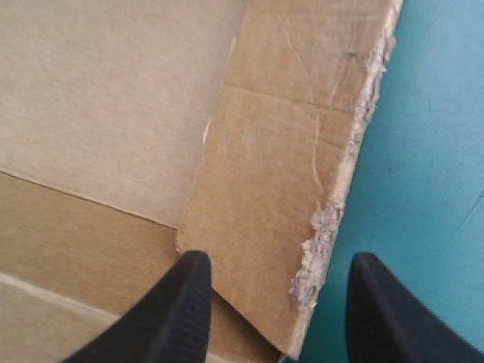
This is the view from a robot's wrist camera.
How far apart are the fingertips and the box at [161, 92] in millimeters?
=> 224
